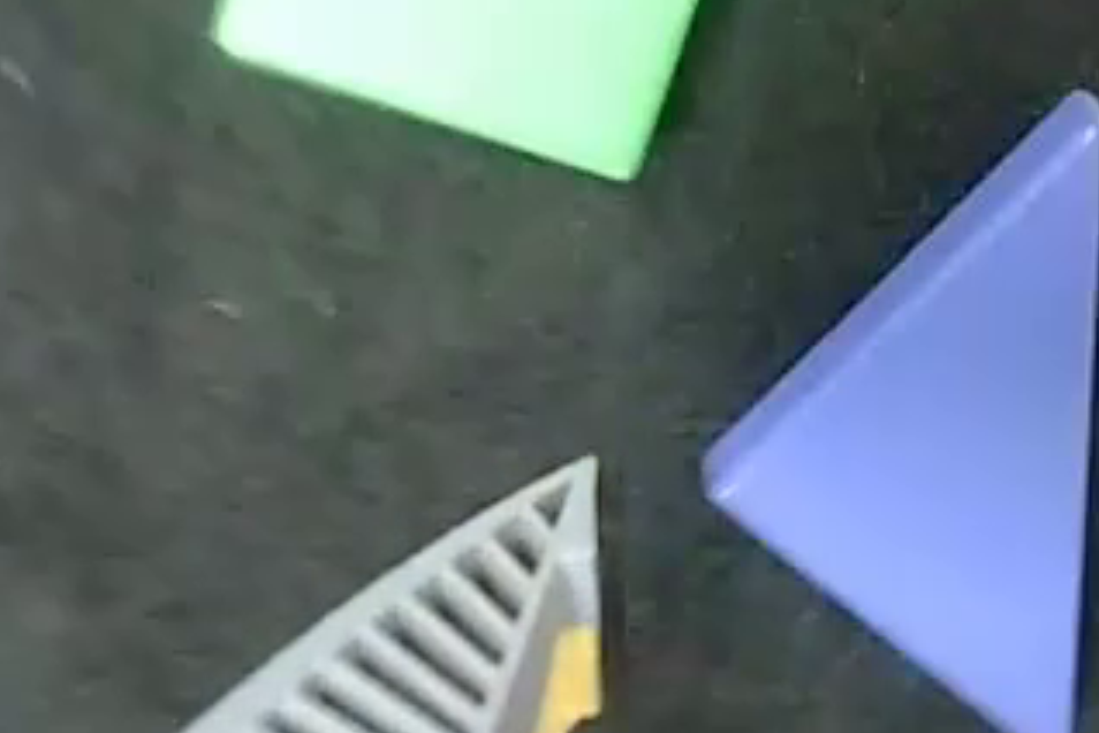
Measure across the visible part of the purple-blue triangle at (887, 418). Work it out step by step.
Physical span ~ 3.0 cm
Edges: (747, 411), (1089, 429)
Span in pixels = sqrt((1089 - 747)**2 + (429 - 411)**2) = 342 px
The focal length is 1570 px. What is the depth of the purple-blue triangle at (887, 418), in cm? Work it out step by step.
Distance = focal length * physical span / span in pixels = 1570 * 3.0 / 342 = 13.8 cm
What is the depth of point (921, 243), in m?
0.14
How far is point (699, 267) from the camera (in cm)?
13.7
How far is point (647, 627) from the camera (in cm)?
15.0
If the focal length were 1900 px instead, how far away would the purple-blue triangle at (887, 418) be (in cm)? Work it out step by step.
Distance = focal length * physical span / span in pixels = 1900 * 3.0 / 342 = 16.7 cm
